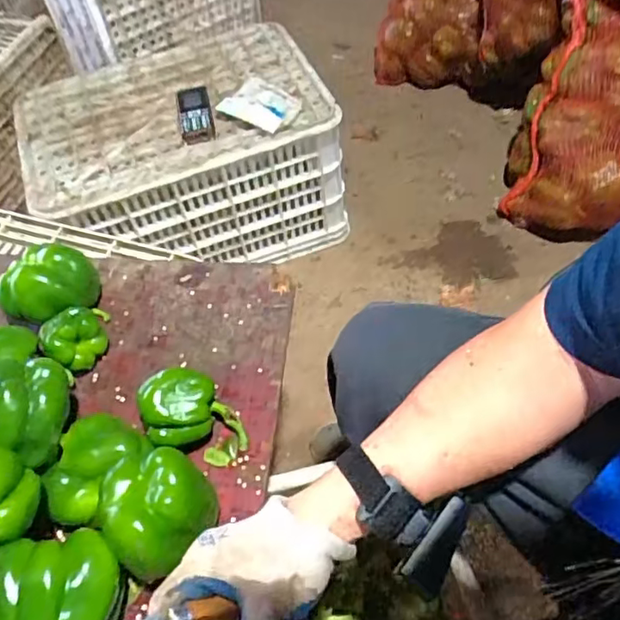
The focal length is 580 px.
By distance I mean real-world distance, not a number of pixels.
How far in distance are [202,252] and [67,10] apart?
60.6cm

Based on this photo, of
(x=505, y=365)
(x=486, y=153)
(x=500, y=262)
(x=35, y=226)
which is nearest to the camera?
(x=505, y=365)

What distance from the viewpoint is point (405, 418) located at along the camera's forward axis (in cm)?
40.2

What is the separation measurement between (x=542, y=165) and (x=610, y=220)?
0.15m

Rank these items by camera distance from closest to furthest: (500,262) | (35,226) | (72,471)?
(72,471) → (35,226) → (500,262)

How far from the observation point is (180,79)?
3.285ft

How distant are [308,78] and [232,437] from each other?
65.5 centimetres

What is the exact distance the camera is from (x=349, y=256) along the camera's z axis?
3.592 feet

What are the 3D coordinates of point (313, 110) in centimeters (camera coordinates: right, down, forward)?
(0.5, -32.2, 93.0)

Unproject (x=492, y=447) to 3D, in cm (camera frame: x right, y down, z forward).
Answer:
(12.0, 9.1, 38.1)

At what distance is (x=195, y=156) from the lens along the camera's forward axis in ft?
2.91

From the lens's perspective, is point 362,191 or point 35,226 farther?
point 362,191

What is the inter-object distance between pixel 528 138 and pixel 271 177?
497mm

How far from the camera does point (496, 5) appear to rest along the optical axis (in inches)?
42.92

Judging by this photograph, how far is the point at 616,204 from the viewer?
1.00 m

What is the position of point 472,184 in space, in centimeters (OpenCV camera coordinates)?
(32.9, -25.4, 116.6)

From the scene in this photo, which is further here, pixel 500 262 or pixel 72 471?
pixel 500 262

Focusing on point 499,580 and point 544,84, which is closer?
point 499,580

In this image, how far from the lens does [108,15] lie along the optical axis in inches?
41.44

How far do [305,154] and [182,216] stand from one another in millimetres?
225

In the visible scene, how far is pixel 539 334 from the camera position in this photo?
383 millimetres

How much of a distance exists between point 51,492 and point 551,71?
102.3cm

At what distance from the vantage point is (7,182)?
3.365 feet
